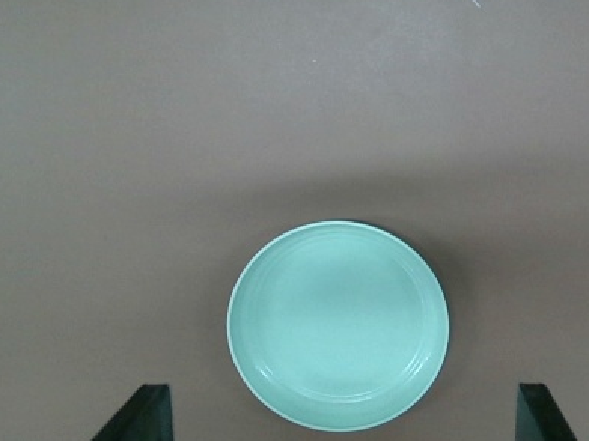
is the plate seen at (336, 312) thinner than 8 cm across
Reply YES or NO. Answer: NO
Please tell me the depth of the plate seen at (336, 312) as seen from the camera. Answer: 54.1 cm
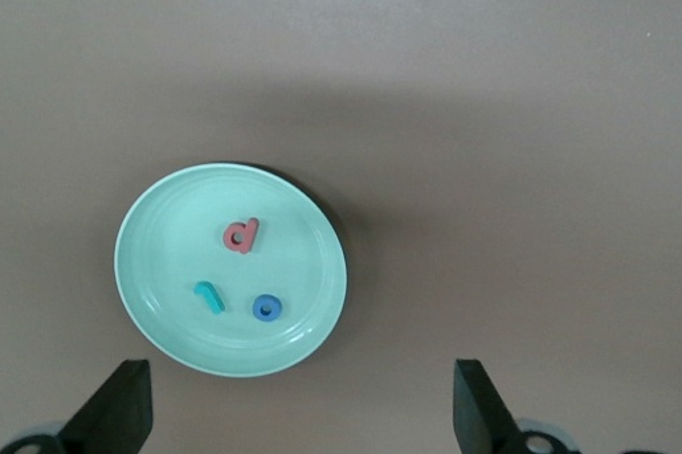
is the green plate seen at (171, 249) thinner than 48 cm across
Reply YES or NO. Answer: YES
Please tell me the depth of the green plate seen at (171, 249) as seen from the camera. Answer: 45.4 cm
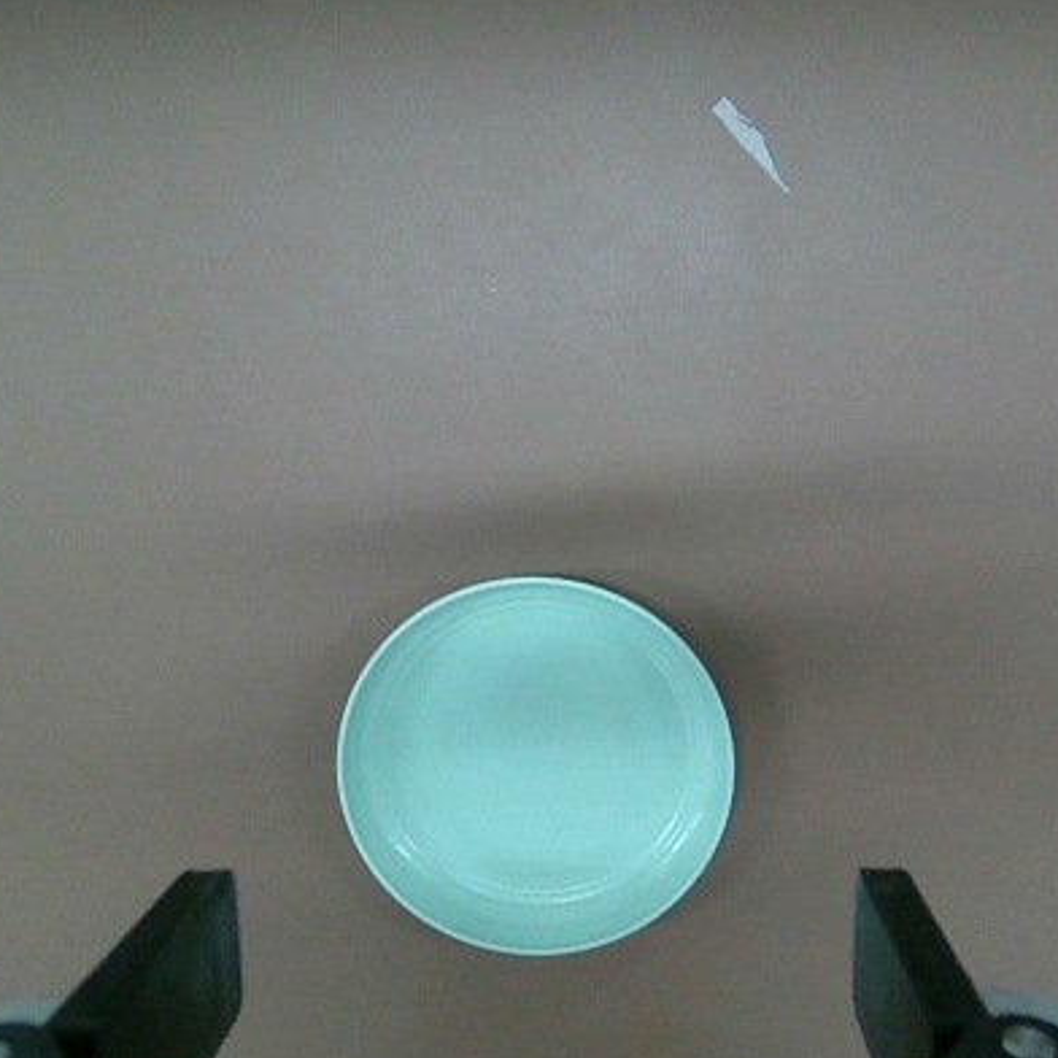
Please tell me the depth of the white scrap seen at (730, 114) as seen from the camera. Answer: 50.5 cm
